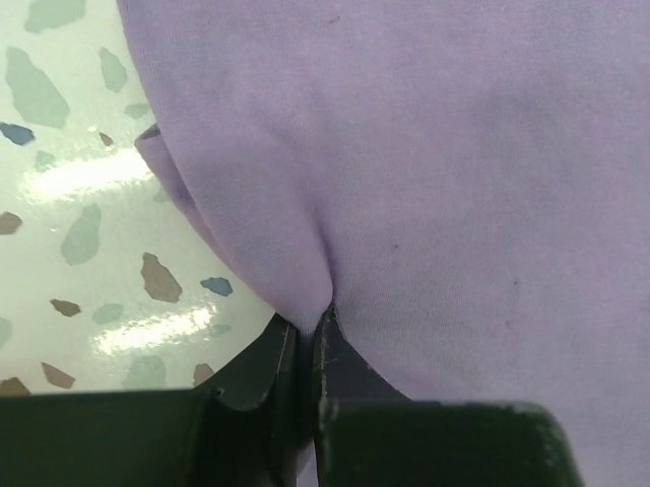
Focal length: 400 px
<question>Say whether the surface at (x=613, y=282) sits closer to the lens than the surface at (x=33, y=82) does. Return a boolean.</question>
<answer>False</answer>
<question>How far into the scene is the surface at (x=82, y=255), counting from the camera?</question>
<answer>14.2 cm.</answer>
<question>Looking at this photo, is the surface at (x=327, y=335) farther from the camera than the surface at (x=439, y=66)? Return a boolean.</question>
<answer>False</answer>
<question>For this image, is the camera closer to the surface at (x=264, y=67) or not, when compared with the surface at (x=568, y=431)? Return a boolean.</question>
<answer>True</answer>
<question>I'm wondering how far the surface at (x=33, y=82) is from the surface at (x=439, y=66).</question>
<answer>Approximately 13.6 cm.</answer>
